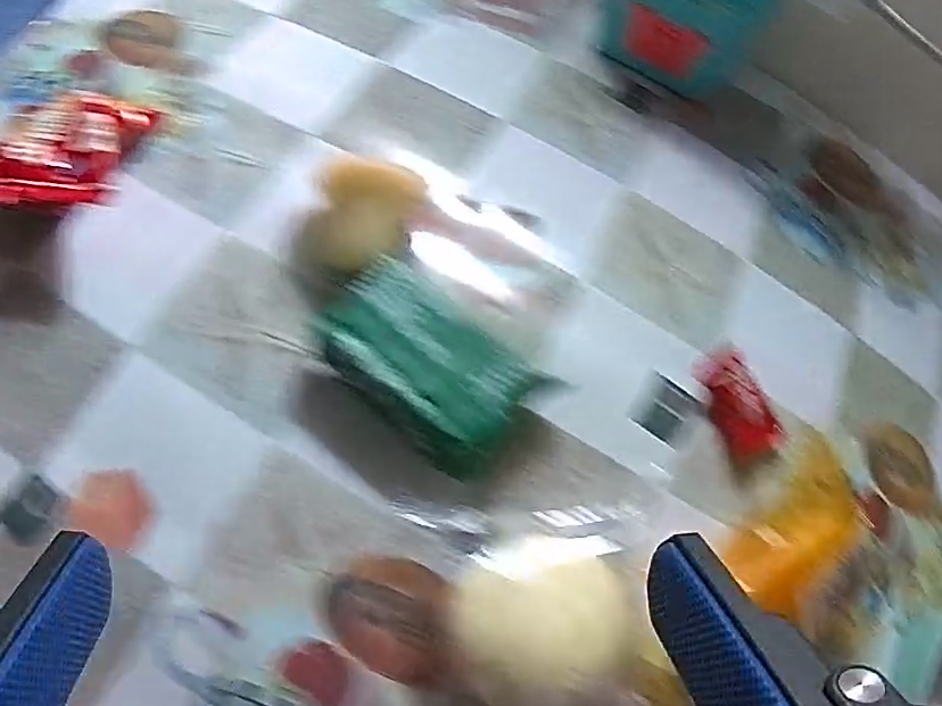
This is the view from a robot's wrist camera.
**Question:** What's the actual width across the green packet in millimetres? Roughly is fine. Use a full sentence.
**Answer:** The physical width of the green packet comes out to 44 millimeters.

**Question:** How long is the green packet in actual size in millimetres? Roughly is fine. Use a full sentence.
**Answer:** End to end, the green packet spans about 74 millimeters.

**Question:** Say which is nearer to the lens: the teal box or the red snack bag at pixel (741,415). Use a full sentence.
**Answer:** From the camera's viewpoint, the closer of the teal box and the red snack bag at pixel (741,415) is the red snack bag.

